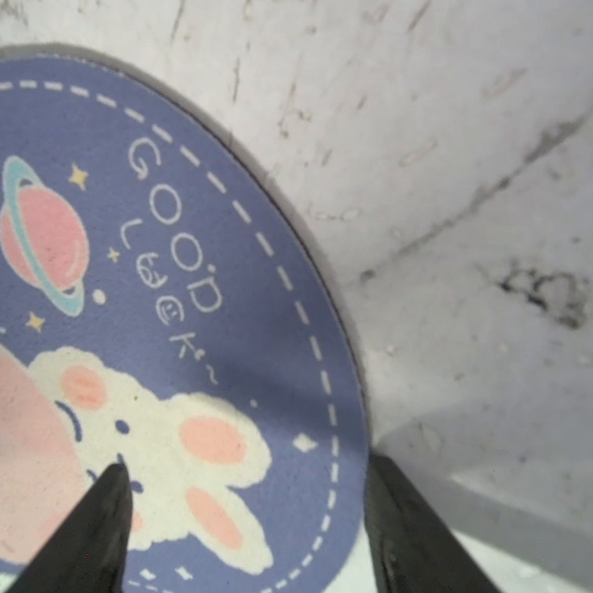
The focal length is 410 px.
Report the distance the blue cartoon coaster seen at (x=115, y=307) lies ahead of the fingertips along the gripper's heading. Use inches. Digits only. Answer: 1.3
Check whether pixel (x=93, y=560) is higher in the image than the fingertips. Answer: no
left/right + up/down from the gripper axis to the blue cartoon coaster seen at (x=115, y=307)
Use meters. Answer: left 0.037; up 0.024
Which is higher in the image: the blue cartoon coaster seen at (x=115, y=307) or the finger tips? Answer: the blue cartoon coaster seen at (x=115, y=307)
